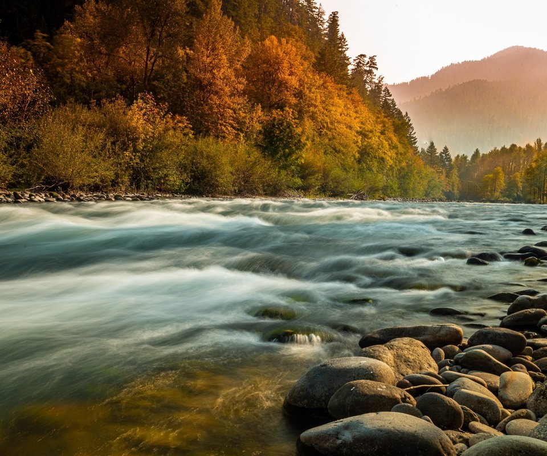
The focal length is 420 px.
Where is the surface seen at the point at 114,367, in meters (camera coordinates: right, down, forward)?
(-1.56, 1.38, 4.11)

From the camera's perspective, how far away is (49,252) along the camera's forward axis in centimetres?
971

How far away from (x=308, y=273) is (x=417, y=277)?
2112mm

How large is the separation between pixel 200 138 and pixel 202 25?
10319 millimetres

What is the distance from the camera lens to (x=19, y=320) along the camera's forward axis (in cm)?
557

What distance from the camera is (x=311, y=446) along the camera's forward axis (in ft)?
8.91

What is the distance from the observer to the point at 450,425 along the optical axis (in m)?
2.79

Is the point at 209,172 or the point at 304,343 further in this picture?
the point at 209,172

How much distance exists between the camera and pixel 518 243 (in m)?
11.5

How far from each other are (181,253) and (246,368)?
6558mm

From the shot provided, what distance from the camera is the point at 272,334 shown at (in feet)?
16.1

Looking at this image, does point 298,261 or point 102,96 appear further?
point 102,96

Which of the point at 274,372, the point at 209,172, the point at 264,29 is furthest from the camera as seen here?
the point at 264,29

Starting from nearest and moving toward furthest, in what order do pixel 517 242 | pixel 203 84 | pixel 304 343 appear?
pixel 304 343 < pixel 517 242 < pixel 203 84

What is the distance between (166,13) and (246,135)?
34.5 feet

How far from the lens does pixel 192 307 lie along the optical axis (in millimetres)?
6344

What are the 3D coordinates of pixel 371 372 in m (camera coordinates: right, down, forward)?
(0.77, 1.14, 3.29)

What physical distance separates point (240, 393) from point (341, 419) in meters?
1.02

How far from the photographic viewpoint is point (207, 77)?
3150 centimetres

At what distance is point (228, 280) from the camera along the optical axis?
7805 mm

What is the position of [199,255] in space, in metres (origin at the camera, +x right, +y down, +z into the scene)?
(-1.79, 0.65, 10.04)

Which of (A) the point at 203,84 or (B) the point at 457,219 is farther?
(A) the point at 203,84

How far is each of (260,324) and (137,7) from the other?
1271 inches
